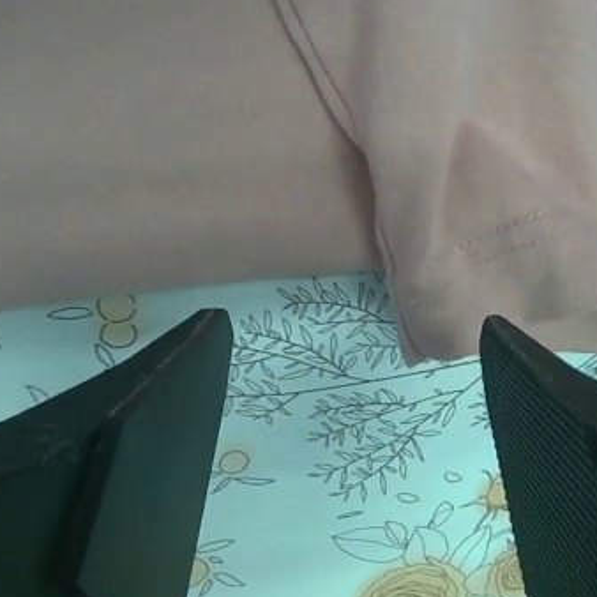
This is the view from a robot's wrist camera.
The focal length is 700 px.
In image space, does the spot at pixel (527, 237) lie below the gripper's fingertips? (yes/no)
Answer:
No
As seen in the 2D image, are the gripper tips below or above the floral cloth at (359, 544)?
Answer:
Above
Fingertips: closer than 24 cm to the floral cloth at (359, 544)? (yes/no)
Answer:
Yes
